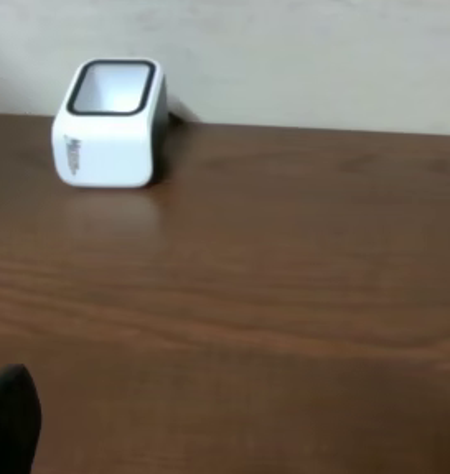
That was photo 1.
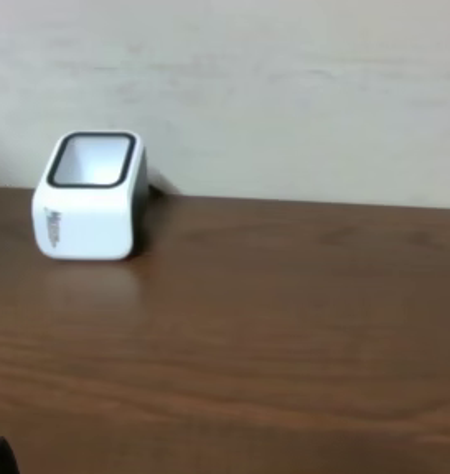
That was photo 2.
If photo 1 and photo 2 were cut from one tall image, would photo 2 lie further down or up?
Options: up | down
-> up
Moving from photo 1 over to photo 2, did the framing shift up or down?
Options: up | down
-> up
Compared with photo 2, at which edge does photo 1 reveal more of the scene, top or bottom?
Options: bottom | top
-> bottom
